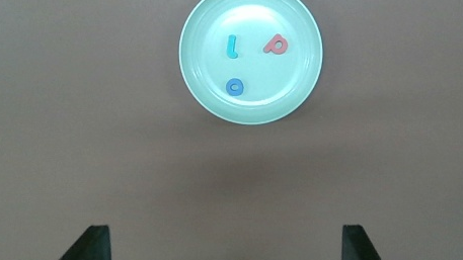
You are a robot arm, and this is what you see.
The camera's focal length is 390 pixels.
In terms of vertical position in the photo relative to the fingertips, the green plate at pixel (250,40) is further up.
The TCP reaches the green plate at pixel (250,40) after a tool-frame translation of 0.7 cm right, 9.0 cm up and 40.2 cm forward.
